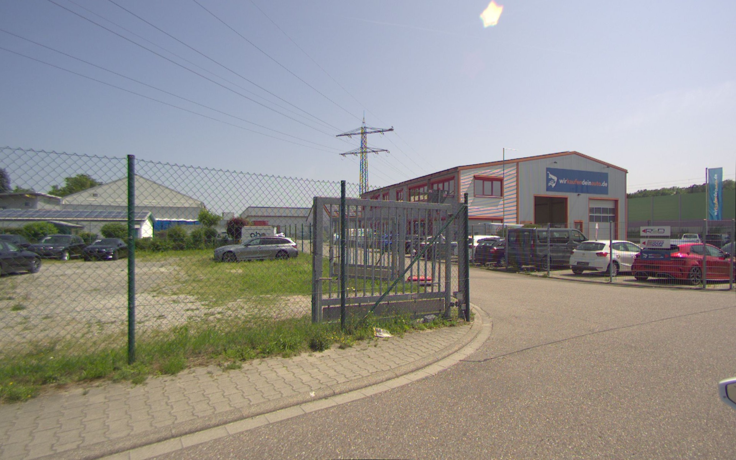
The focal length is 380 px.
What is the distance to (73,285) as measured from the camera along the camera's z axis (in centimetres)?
1194

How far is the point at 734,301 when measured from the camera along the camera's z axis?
28.1 feet

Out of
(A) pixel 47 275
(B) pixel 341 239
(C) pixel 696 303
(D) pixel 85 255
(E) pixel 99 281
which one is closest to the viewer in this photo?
(B) pixel 341 239

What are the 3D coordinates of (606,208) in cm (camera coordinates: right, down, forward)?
(2468, -246, 3959)

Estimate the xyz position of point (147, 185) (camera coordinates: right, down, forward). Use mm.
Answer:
(-37450, -7552, 63113)

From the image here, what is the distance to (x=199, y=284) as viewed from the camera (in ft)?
40.1

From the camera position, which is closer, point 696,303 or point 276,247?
point 696,303

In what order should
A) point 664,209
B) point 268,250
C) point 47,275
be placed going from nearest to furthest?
point 47,275 → point 268,250 → point 664,209

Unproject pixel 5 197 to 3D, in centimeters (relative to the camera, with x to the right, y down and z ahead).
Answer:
(-6488, -600, 6693)

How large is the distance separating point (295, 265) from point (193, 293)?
532 centimetres

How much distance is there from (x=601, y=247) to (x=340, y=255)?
39.8 feet

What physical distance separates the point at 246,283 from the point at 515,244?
12.3m

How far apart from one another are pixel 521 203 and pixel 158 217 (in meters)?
55.7

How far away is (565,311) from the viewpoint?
7.31 metres

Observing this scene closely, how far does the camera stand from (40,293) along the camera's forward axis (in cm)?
1062

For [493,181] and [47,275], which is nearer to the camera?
[47,275]

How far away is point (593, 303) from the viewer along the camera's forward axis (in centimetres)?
818

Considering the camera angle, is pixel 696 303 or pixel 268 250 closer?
pixel 696 303

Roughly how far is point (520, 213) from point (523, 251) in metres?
17.3

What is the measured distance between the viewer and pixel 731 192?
161ft

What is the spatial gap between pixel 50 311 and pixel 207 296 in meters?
3.25

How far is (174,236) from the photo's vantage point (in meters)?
31.0

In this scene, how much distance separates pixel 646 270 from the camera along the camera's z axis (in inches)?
511
